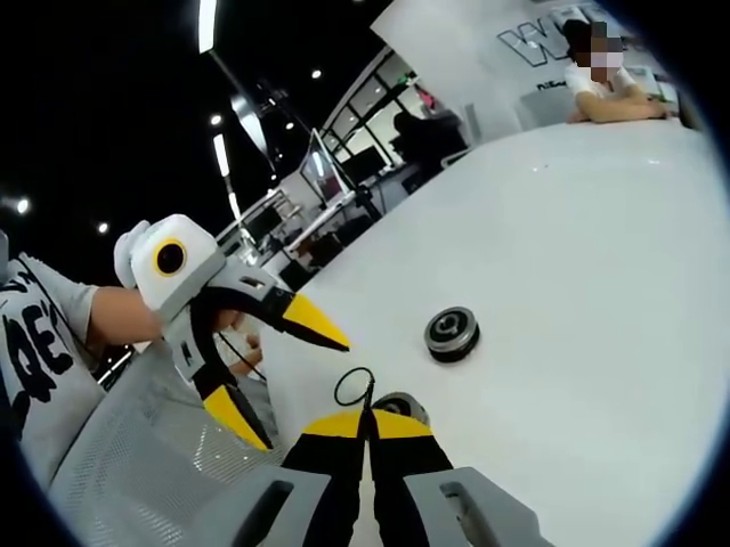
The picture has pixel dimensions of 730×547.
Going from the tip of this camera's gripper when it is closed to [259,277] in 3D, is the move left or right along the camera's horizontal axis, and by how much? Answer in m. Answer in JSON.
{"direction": "left", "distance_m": 0.084}

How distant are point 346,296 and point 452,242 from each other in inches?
7.31

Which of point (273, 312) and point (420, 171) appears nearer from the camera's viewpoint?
point (273, 312)

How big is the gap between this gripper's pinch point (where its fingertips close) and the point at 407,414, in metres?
0.025

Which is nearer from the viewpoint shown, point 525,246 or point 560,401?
point 560,401

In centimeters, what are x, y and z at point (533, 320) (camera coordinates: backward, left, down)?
(-14.6, -12.1, 2.3)

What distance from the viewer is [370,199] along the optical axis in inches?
31.05

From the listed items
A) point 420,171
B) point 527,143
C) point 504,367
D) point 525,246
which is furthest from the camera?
point 420,171

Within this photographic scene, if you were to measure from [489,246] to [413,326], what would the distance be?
13.3cm

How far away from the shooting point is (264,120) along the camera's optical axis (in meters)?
0.440

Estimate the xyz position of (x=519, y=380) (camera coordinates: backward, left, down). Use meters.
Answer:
(-0.121, -0.094, 0.056)

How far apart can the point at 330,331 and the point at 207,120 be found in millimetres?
2926

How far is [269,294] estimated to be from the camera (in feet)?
0.516

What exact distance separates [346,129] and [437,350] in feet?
15.242

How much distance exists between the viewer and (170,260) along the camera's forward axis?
127 millimetres

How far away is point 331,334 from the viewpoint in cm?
14.5

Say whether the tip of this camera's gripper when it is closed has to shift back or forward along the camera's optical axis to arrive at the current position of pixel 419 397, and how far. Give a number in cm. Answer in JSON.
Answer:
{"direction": "forward", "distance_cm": 3.4}

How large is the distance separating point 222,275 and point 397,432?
0.164 m

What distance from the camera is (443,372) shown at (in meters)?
0.165

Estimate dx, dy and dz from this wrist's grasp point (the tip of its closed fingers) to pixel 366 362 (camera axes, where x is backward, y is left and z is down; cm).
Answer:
(-10.1, 0.5, 0.9)

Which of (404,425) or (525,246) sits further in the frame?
(525,246)

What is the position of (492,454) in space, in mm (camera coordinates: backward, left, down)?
(-96, -68, 89)

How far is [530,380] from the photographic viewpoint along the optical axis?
0.115m

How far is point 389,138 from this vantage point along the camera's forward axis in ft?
10.847

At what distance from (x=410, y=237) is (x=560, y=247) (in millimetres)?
286

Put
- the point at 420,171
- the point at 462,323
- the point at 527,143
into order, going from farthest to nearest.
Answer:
the point at 420,171 > the point at 527,143 > the point at 462,323

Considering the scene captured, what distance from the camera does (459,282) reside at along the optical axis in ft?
0.786
